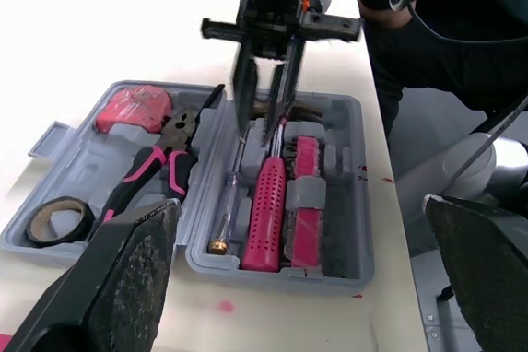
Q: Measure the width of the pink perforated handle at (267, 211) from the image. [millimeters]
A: I'd say 21 mm.
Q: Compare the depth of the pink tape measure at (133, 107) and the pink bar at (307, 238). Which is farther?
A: The farther one is the pink tape measure.
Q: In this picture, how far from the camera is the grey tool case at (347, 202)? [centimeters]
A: That's 26.7 cm.
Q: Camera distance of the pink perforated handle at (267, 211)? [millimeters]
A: The pink perforated handle at (267, 211) sits about 248 mm away.
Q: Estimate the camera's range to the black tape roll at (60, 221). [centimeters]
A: It's roughly 24.5 cm from the lens.
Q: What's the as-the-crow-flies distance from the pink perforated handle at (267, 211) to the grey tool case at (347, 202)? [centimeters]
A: It's about 6.2 cm.
